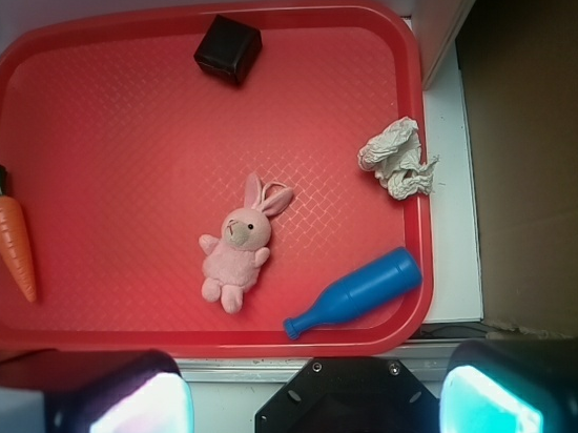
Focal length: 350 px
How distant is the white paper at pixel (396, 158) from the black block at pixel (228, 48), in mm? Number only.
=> 159
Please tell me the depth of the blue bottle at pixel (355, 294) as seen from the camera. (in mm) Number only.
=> 240
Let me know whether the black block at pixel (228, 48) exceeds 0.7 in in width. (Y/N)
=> Y
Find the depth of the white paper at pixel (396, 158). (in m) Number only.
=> 0.248
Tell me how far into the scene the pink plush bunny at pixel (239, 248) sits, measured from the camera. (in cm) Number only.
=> 24.4
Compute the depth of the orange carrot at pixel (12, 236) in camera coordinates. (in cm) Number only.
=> 27.0
